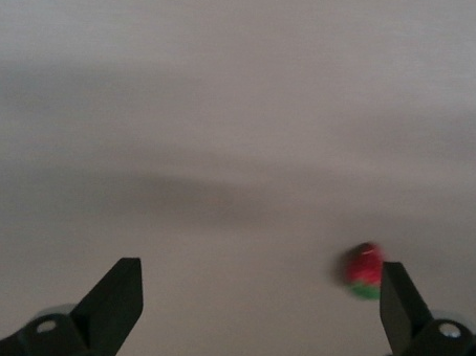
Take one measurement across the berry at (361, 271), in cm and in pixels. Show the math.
Actual span ≈ 3.9 cm
Opposite edges: (359, 297), (365, 243)
Span in the image = √((365 - 359)² + (297 - 243)²) = 54 px
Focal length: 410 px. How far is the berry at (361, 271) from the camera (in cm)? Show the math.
Depth = focal length · actual span / span in the image = 410 · 3.9 / 54 = 29.6 cm
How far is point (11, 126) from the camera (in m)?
0.27
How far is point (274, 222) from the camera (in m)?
0.28
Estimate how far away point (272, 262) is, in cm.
28.9
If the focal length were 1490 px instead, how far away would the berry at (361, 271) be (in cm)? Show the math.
Depth = focal length · actual span / span in the image = 1490 · 3.9 / 54 = 107.6 cm
